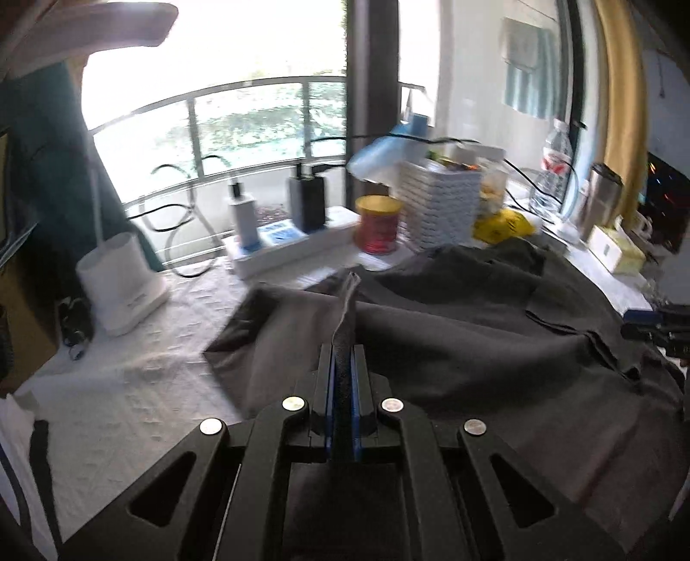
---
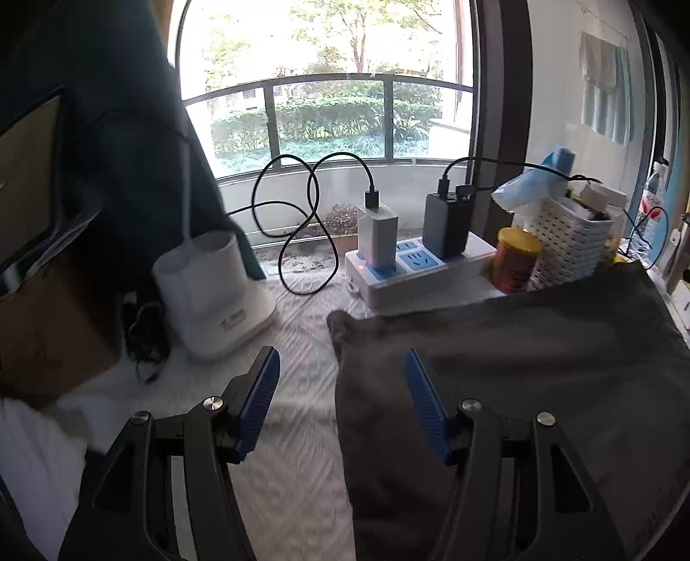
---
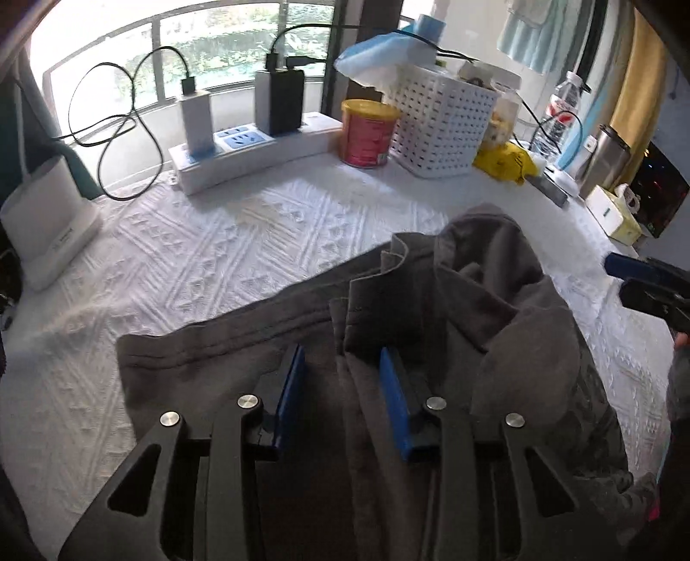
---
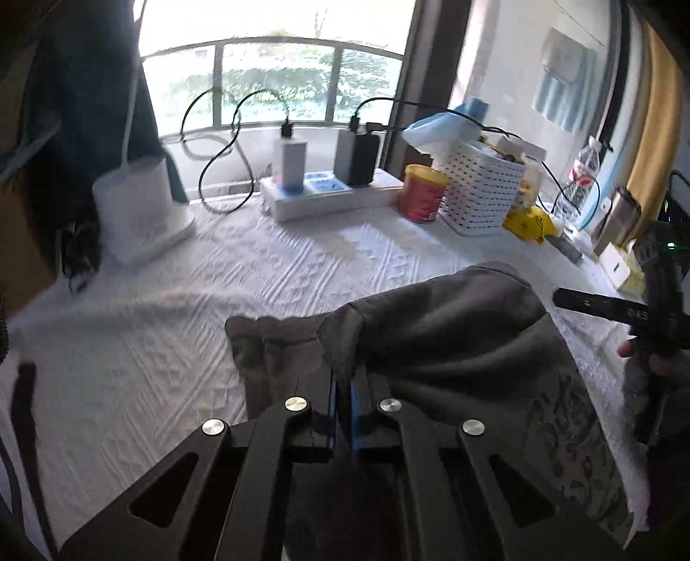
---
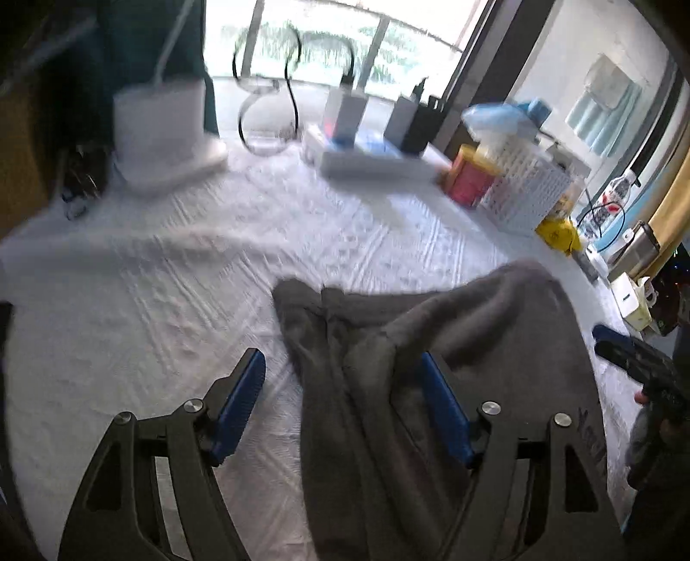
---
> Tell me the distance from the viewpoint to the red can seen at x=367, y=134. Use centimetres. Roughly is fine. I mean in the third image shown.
22 cm
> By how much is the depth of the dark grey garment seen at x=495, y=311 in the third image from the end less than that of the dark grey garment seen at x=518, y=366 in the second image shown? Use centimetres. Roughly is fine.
4 cm
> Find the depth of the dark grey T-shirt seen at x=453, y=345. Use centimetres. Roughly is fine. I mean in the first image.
18 cm
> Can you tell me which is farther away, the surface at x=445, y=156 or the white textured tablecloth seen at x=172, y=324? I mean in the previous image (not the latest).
the surface at x=445, y=156
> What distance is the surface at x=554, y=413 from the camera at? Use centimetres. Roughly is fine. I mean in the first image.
15 cm
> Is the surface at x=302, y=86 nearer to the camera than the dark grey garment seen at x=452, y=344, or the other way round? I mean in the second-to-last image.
the dark grey garment seen at x=452, y=344
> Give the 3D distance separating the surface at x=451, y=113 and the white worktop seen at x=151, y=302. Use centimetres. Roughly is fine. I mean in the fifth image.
45 cm
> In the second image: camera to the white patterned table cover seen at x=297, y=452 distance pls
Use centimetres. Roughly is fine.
15 cm
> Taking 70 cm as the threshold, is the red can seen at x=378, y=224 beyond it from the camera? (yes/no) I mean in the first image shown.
no
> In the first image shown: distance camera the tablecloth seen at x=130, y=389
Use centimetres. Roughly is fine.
16 cm
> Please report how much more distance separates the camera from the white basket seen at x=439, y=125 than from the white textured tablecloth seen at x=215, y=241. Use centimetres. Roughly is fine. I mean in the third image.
4 cm
